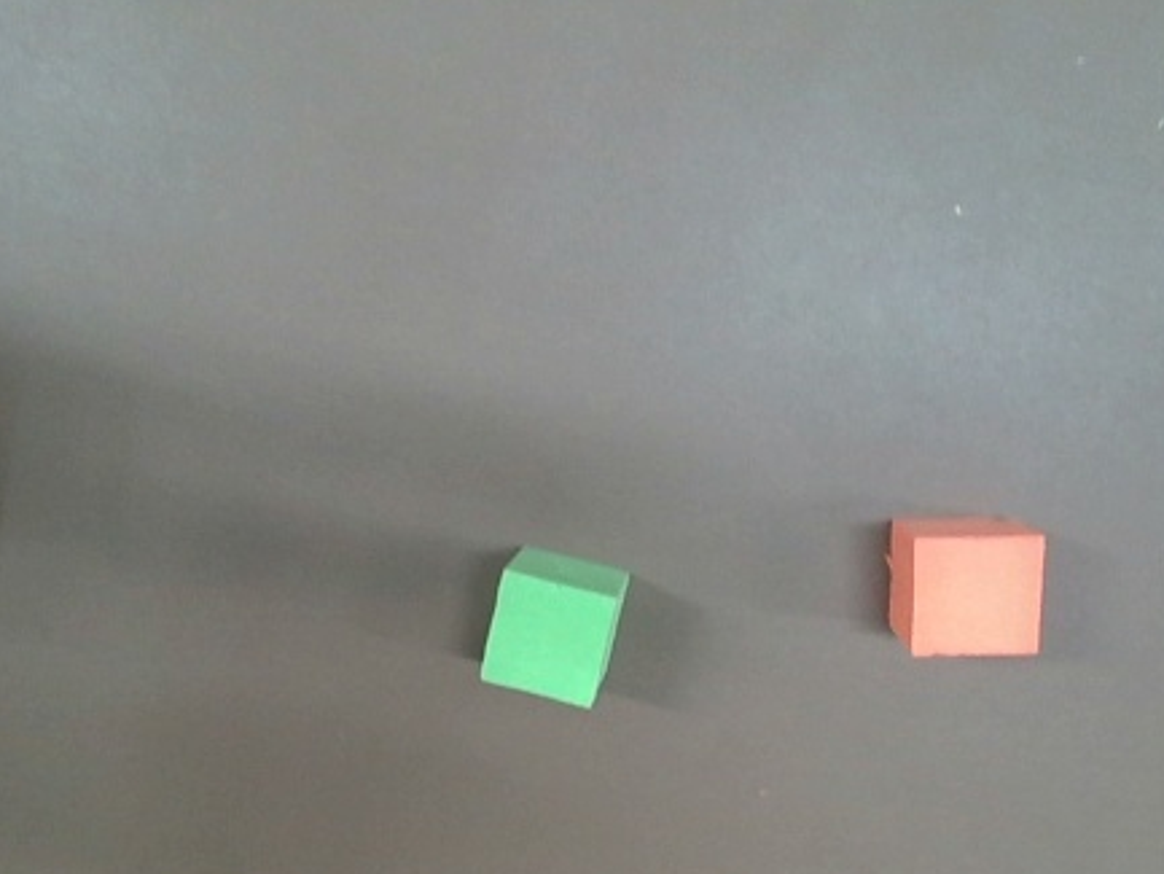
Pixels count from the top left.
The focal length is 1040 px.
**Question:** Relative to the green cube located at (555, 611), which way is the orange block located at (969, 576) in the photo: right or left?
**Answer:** right

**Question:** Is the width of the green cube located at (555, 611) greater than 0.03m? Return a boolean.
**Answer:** true

